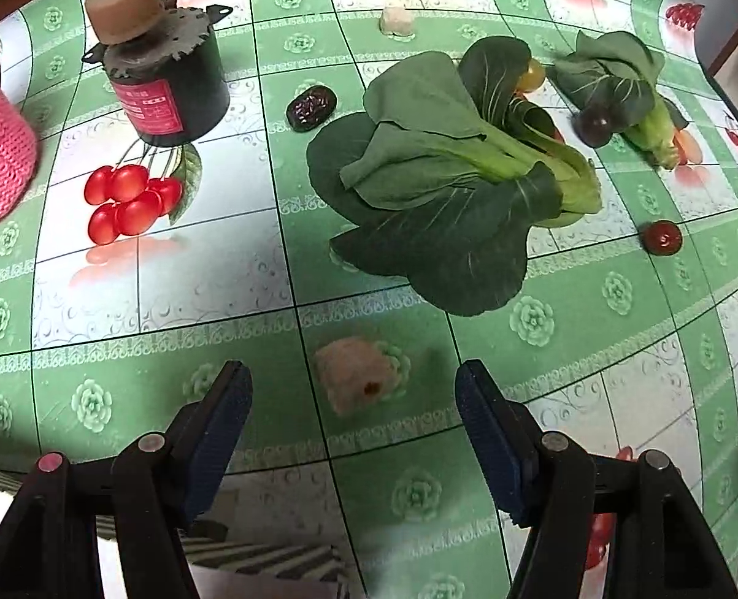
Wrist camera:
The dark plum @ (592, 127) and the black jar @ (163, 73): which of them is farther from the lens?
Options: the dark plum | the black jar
the dark plum
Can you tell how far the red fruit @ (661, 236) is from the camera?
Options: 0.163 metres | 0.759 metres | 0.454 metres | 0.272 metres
0.163 metres
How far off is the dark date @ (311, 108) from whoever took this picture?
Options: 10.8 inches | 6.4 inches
6.4 inches
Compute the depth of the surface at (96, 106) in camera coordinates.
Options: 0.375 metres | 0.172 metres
0.172 metres
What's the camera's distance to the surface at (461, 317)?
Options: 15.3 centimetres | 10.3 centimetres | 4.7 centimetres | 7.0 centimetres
15.3 centimetres
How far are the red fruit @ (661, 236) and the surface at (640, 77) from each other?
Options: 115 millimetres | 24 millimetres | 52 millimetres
115 millimetres
